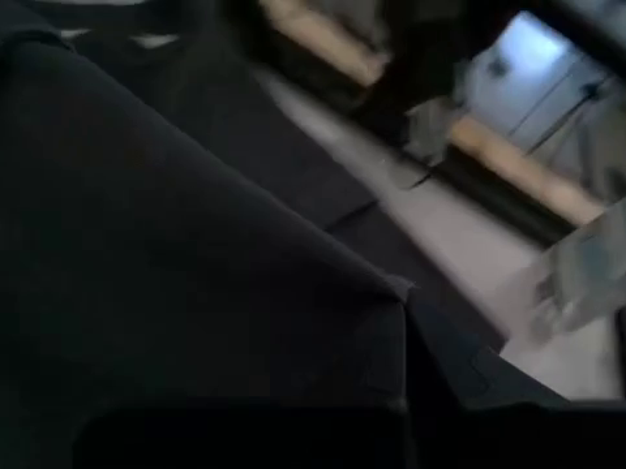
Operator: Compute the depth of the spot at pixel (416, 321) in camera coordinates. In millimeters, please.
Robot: 84 mm
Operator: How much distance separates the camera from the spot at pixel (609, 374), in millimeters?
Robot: 428 mm
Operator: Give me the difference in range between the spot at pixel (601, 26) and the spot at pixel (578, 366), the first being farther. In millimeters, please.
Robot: 344 mm
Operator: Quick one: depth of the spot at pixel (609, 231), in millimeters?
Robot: 372 mm
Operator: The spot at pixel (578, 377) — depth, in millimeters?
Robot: 408 mm
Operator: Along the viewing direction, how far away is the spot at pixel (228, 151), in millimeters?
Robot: 392 mm
